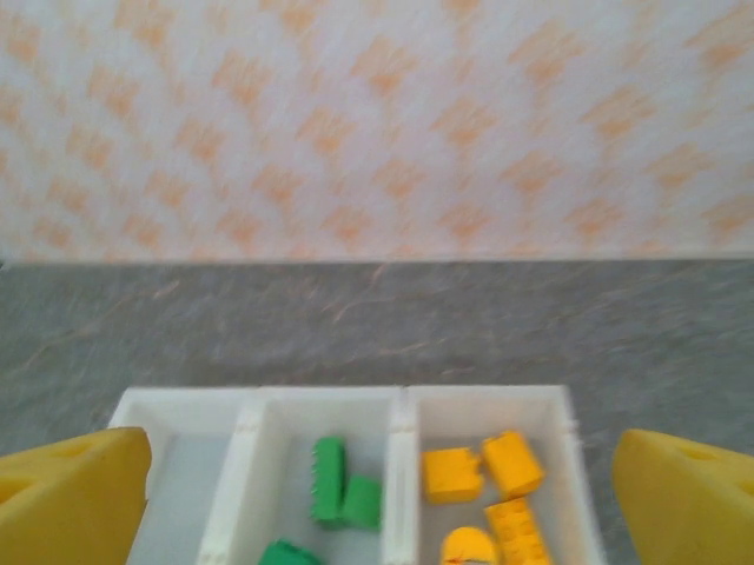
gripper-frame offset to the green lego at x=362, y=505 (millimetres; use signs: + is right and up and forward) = [-15, -238, 171]
